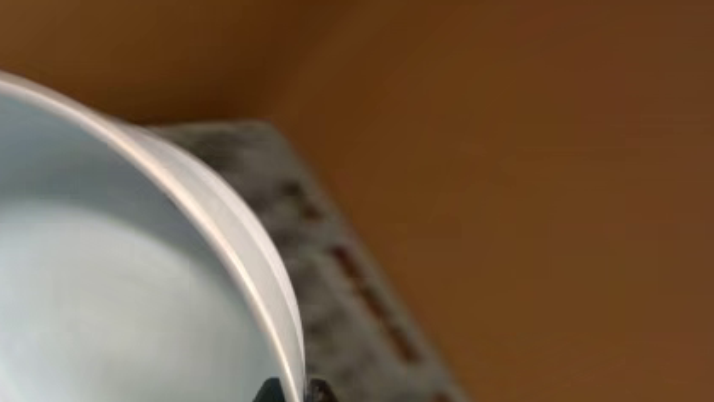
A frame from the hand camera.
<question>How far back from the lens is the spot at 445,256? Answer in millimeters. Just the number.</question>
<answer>607</answer>
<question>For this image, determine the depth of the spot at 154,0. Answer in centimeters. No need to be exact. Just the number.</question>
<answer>42</answer>
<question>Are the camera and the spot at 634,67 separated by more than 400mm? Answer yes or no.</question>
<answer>Yes.</answer>
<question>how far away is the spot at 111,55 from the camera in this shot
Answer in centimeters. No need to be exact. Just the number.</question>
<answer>44</answer>
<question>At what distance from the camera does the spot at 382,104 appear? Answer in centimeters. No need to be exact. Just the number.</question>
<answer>62</answer>
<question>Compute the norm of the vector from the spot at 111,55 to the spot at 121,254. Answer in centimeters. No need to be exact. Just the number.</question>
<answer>37</answer>
